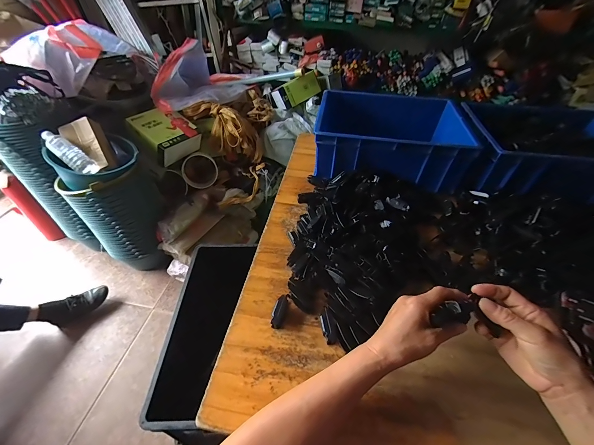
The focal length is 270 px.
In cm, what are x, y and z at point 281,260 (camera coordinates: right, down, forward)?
(-2.8, 6.8, 48.8)

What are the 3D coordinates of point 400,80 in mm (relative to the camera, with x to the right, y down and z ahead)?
(613, -844, 1602)

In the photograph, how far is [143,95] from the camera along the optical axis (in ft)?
4.188

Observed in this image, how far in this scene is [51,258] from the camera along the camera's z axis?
1.477 m

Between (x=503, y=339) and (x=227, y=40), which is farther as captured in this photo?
(x=227, y=40)

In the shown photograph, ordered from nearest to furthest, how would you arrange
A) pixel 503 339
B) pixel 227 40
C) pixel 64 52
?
pixel 503 339 → pixel 64 52 → pixel 227 40

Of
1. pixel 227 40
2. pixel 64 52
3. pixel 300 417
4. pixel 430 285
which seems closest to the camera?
pixel 300 417

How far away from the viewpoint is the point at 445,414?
32.3cm

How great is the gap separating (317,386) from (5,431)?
4.200 ft

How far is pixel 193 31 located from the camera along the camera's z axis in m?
1.725

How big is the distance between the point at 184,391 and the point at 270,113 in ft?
4.389

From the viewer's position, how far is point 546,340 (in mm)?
284

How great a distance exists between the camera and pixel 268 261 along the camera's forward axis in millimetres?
487

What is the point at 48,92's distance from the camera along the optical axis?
41.07 inches

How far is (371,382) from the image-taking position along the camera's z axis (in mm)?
291

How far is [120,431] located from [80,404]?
0.203 metres

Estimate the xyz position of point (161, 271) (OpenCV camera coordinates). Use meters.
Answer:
(-0.662, 0.240, 1.325)

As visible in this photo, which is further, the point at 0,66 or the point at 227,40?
the point at 227,40

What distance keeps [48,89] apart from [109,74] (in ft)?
0.876

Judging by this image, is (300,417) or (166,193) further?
(166,193)

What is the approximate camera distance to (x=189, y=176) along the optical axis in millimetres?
1389

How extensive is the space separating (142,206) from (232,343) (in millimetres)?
1155

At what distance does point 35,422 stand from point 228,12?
2.065 metres
